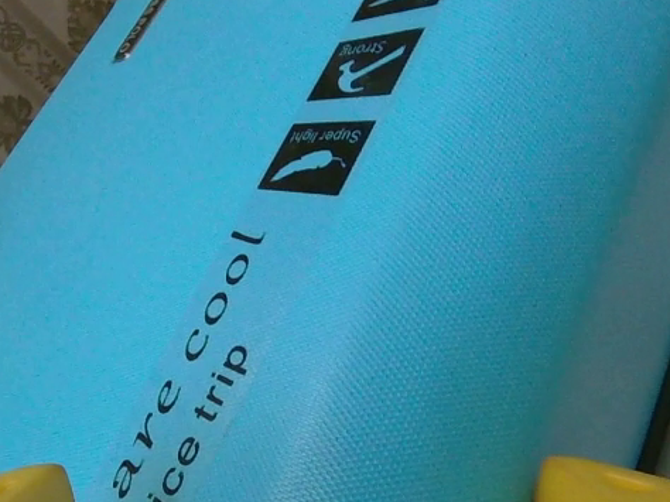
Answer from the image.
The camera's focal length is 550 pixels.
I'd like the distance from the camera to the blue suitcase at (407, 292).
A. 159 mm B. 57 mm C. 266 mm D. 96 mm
D

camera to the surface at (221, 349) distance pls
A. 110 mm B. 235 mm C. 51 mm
A

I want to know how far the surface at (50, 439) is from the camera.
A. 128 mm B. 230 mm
A

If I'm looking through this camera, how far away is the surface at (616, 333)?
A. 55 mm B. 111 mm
B

